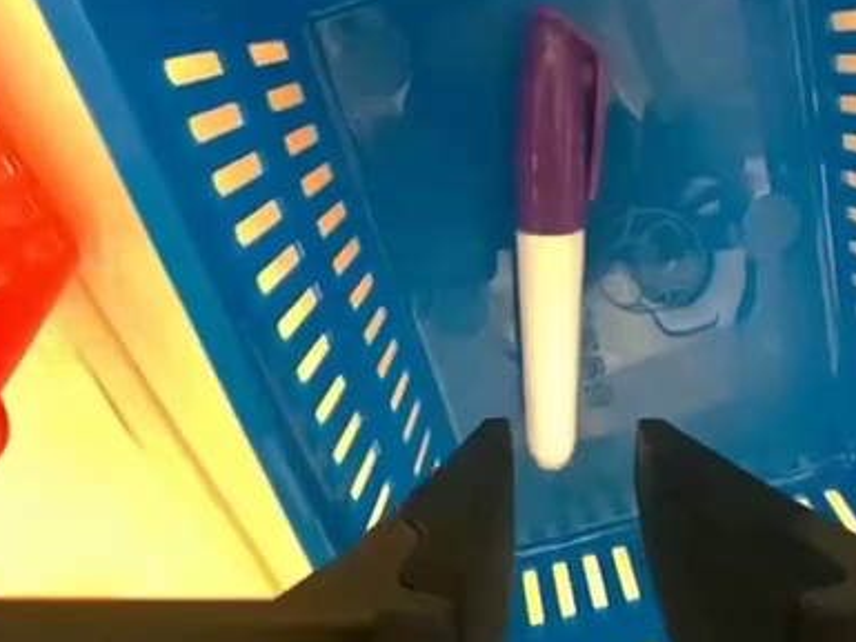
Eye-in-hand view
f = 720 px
### If this photo were cropped to just its left half, would most of the purple cap at (563, 85) survive the crop?
No

### Suppose the image were accidentally flipped top-to-bottom. On which side of centre would the purple cap at (563, 85) then be, left or right?
Right

